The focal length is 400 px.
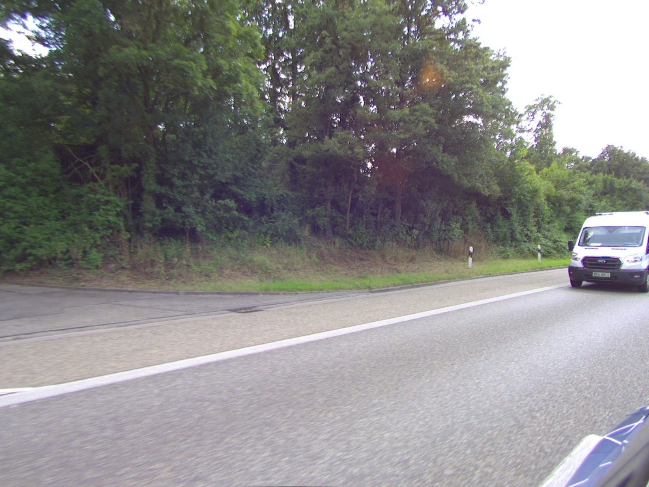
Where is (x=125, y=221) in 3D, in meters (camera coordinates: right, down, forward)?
(-5.66, -0.61, 11.04)

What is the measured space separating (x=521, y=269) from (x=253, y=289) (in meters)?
14.8

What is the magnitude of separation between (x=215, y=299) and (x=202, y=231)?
4.38 meters

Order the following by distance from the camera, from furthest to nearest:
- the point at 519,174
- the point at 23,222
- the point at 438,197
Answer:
the point at 519,174
the point at 438,197
the point at 23,222

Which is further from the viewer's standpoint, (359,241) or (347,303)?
(359,241)

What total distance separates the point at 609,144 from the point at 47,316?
8293 cm

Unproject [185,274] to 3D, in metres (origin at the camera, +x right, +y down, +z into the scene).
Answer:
(-3.79, 0.82, 10.69)

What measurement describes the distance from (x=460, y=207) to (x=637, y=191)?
38622 millimetres

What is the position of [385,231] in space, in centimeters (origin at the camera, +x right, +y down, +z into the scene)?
(273, -54, 1853)

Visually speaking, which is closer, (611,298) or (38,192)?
(38,192)

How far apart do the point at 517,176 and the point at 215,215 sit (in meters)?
20.7

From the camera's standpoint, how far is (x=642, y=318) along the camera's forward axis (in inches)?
330

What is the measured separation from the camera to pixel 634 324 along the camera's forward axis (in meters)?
7.66

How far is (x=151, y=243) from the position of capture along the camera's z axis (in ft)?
37.6

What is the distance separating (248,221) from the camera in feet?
47.5

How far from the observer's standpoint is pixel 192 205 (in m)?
12.2

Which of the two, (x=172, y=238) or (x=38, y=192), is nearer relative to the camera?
(x=38, y=192)

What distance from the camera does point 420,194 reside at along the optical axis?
1967 centimetres

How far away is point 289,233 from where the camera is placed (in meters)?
15.7

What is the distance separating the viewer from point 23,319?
659 cm

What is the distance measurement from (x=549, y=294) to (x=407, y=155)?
27.0 ft

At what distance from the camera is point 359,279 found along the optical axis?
13.0 m

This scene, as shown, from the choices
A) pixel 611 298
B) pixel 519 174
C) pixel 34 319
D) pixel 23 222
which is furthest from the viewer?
pixel 519 174
